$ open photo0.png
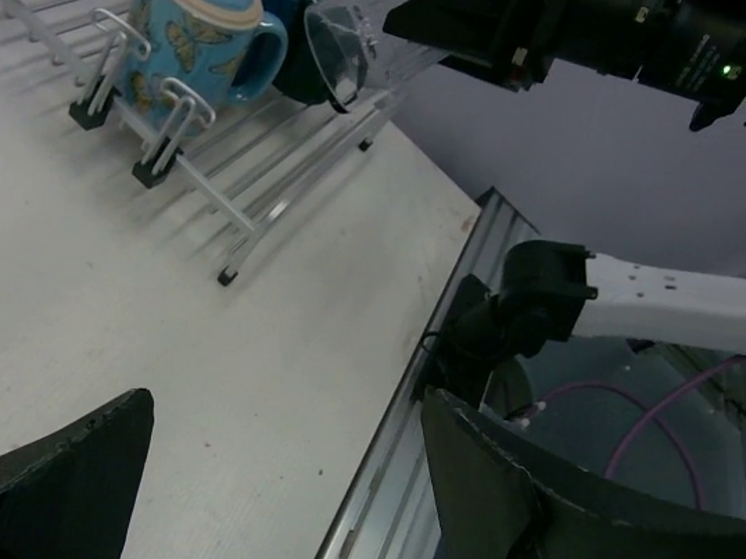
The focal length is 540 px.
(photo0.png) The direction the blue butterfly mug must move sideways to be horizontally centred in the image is right.
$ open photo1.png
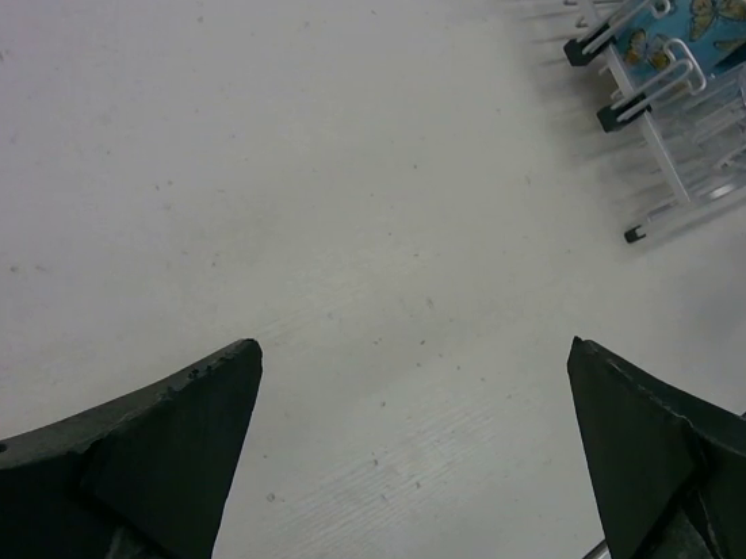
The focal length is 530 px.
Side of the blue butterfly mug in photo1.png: right.
